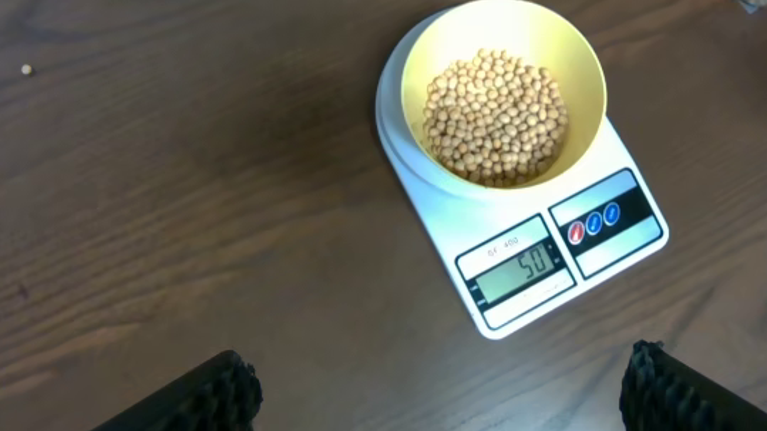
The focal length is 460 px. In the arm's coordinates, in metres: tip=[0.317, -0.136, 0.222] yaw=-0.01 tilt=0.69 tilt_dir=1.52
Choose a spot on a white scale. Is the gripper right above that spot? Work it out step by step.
White scale: at (531, 249)
Where the gripper would land: (425, 339)
Offset right in the image ~ 0.069 m
Offset up in the image ~ 0.061 m
Image right, in the arm's axes = (cos(yaw), sin(yaw)) = (cos(-0.01), sin(-0.01)) = (1.000, -0.010)
Image up, in the arm's axes = (-sin(yaw), cos(yaw)) = (0.010, 1.000)
Move = offset right * image right + offset up * image up = 0.069 * (1.000, -0.010) + 0.061 * (0.010, 1.000) = (0.070, 0.060) m
Goal = tip + move = (0.317, -0.136) + (0.070, 0.060) = (0.387, -0.076) m
Distance to move = sqrt(0.070**2 + 0.060**2) = 0.092 m
Lined up (within 0.02 m)? 0.092 >= 0.02, so no
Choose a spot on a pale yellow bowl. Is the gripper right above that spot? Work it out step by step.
Pale yellow bowl: at (493, 23)
Where the gripper would land: (425, 339)
Offset right in the image ~ 0.037 m
Offset up in the image ~ 0.194 m
Image right, in the arm's axes = (cos(yaw), sin(yaw)) = (cos(-0.01), sin(-0.01)) = (1.000, -0.010)
Image up, in the arm's axes = (-sin(yaw), cos(yaw)) = (0.010, 1.000)
Move = offset right * image right + offset up * image up = 0.037 * (1.000, -0.010) + 0.194 * (0.010, 1.000) = (0.039, 0.194) m
Goal = tip + move = (0.317, -0.136) + (0.039, 0.194) = (0.356, 0.058) m
Distance to move = sqrt(0.039**2 + 0.194**2) = 0.198 m
Lined up (within 0.02 m)? 0.198 >= 0.02, so no
